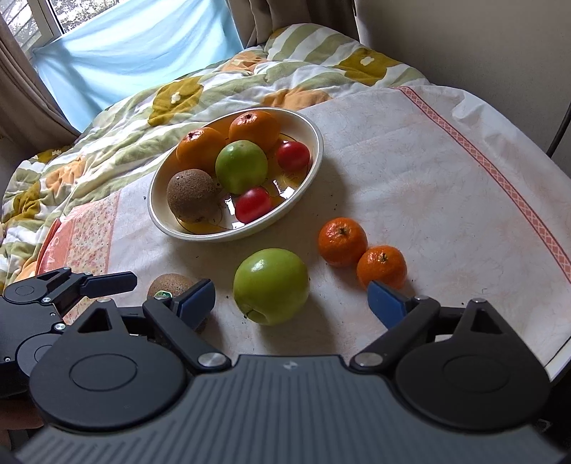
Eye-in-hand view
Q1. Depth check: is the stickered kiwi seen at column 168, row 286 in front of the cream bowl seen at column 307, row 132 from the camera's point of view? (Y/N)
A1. Y

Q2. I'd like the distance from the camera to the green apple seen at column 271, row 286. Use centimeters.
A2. 17 centimeters

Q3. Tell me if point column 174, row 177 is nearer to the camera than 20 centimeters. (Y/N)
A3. N

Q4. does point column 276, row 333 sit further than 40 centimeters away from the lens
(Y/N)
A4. N

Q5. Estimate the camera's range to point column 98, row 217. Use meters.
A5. 0.33 meters

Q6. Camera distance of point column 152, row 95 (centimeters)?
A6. 93 centimeters

